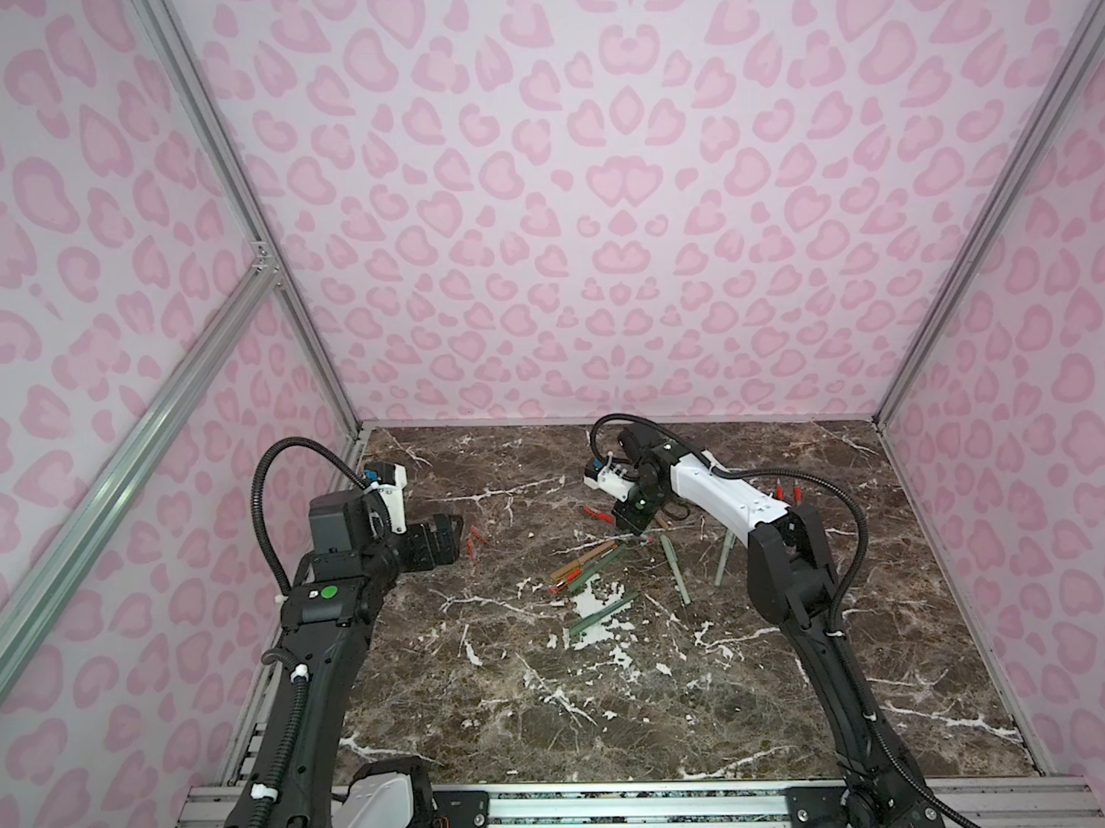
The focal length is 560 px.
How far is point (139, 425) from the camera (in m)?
0.687
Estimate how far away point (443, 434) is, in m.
1.219
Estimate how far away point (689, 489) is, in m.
0.775
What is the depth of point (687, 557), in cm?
101.2
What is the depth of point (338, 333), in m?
1.094
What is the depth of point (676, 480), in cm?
79.3
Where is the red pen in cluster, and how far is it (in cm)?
(559, 586), 97.2 cm
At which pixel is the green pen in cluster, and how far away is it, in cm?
(596, 567), 99.5 cm
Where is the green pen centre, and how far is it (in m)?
(667, 544), 1.025 m
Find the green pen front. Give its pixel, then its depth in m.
(632, 597), 0.960 m
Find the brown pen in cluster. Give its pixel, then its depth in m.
(612, 544), 1.023 m
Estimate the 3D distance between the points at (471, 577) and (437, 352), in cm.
46.2
